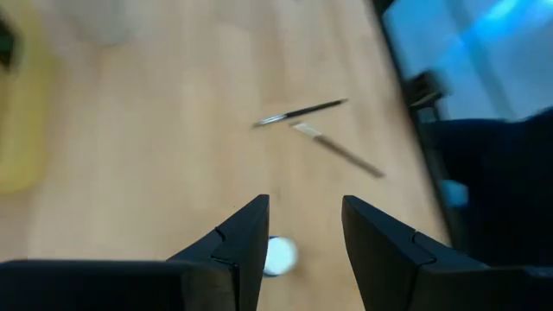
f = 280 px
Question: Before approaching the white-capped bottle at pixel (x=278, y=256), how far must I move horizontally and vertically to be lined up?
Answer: Jog 1.1 centimeters left and 8.8 centimeters down.

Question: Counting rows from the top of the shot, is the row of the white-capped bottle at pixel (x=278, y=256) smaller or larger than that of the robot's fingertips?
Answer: The row number is larger for the white-capped bottle at pixel (x=278, y=256).

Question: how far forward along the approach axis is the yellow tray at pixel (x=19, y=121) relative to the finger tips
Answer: I'd say 18.1 centimeters.

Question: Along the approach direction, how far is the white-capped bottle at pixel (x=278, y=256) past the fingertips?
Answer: Still 7.9 centimeters.

